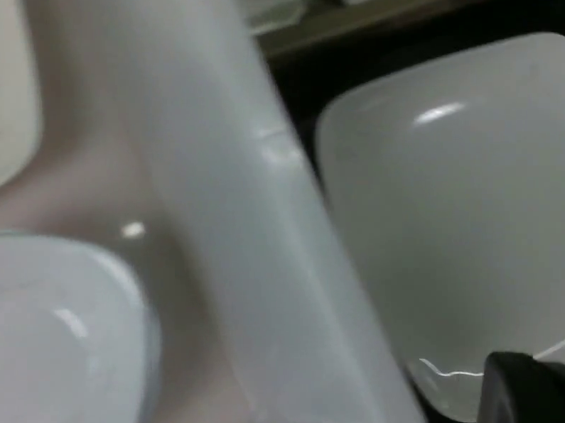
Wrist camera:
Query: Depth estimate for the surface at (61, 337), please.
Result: 12.6 inches
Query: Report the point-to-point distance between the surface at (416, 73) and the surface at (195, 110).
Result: 7.8 inches
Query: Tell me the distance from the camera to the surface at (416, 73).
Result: 17.8 inches
